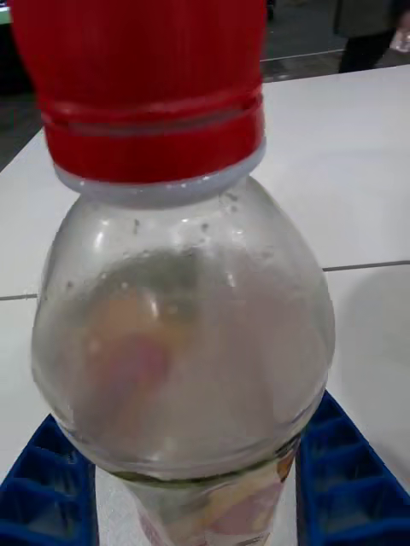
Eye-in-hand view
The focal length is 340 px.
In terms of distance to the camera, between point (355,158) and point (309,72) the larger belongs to point (309,72).
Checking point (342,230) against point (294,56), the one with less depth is point (342,230).
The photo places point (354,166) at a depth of 415 mm.
